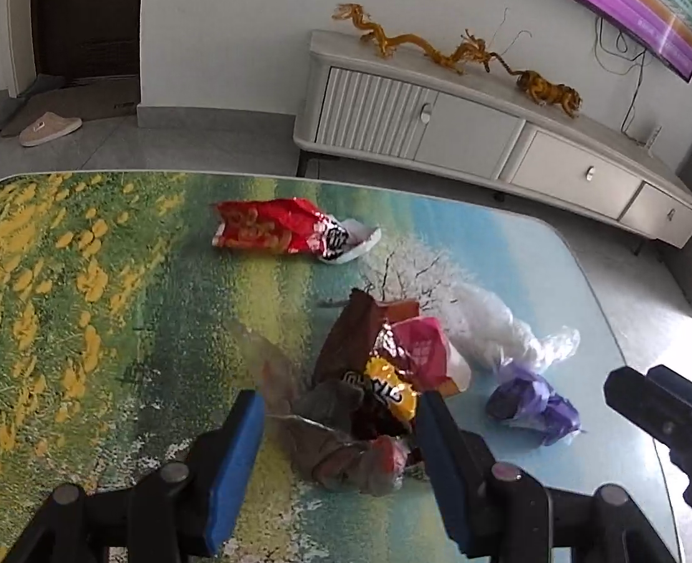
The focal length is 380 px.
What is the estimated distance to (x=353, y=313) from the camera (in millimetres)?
176

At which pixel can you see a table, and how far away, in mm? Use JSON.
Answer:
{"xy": [32, 314], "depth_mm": 177}

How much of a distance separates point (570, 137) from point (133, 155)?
1.408 metres

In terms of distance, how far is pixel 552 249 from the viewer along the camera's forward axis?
331 mm

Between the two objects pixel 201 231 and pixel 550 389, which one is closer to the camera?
pixel 550 389

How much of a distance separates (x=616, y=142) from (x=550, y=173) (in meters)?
0.380

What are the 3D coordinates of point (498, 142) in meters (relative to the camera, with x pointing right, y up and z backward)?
(0.452, 0.415, -1.024)

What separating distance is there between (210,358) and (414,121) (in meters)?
0.953

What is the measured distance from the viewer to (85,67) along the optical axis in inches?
56.83

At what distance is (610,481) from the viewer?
181 mm

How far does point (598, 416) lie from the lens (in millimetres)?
213

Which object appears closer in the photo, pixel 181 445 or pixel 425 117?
pixel 181 445

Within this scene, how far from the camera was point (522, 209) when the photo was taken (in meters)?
1.341

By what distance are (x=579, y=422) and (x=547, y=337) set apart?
0.063 m

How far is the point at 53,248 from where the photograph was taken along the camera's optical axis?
213mm

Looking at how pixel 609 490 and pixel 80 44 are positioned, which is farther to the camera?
pixel 80 44

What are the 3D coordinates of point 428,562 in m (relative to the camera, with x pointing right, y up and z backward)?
(0.039, -0.130, -0.140)

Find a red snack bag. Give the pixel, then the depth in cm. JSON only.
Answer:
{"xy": [277, 228], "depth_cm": 22.9}

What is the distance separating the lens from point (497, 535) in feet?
0.198
